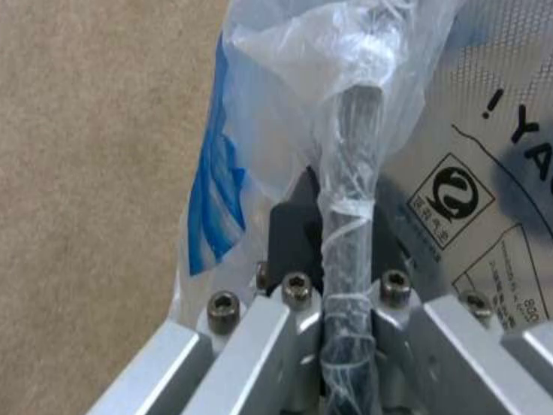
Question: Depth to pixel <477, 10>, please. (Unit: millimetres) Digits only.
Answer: 192

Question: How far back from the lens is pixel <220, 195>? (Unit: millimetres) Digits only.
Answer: 187

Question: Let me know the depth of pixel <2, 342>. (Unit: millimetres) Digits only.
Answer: 356

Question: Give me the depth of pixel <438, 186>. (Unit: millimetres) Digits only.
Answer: 272

